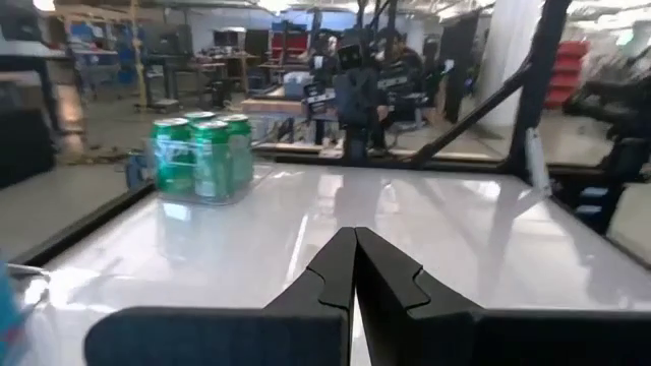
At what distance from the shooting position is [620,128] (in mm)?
731

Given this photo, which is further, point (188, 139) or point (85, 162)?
point (85, 162)

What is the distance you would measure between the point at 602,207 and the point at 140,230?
3.044ft

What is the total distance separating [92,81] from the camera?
12.347ft

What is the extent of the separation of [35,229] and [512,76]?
9.298 feet

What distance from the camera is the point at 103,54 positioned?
3766 mm

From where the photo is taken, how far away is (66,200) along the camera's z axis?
259.1cm

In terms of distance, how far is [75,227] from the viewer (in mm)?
438

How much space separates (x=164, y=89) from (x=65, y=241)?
4.163m

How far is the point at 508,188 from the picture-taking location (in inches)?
25.95

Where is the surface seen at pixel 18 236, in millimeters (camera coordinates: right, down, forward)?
(-1988, 323, 2100)

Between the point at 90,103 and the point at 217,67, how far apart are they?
1536 millimetres

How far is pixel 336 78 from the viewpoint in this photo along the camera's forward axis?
571 millimetres

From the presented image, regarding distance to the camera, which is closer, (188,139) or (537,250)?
(537,250)

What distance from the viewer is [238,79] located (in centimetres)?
389.0

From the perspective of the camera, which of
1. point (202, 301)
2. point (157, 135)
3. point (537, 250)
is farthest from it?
point (157, 135)

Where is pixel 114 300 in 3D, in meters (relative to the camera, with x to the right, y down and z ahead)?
(-0.217, 0.117, 0.333)
